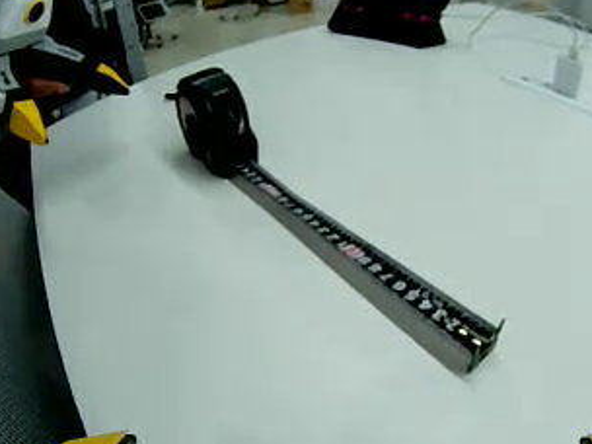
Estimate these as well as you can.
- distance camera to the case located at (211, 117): 337 millimeters
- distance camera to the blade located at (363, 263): 239 millimeters
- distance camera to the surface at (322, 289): 234 millimeters
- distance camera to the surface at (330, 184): 325 millimeters
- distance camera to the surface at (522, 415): 155 millimeters
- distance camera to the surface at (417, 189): 291 millimeters
